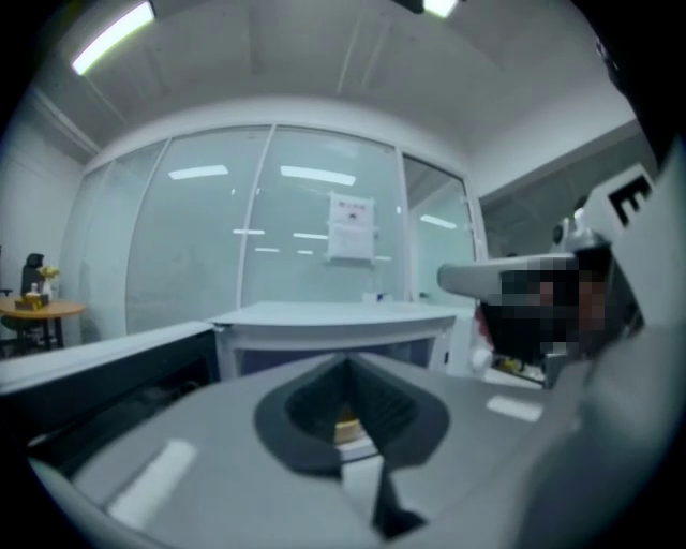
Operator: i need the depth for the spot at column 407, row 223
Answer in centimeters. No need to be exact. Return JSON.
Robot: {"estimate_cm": 113}
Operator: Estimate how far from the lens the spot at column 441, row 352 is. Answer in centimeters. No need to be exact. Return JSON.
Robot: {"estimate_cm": 23}
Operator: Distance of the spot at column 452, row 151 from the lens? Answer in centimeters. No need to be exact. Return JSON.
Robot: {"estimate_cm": 142}
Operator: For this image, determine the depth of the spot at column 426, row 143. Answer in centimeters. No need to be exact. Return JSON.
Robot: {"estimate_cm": 133}
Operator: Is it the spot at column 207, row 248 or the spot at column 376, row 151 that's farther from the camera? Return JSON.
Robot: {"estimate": "spot at column 376, row 151"}
